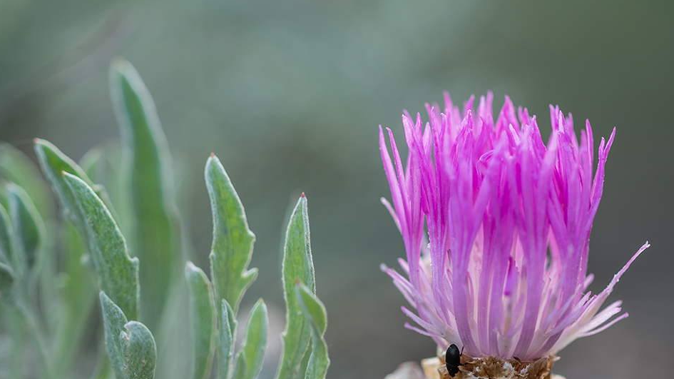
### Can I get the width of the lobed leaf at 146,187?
0.6 cm.

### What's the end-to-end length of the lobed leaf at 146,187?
3.3 cm.

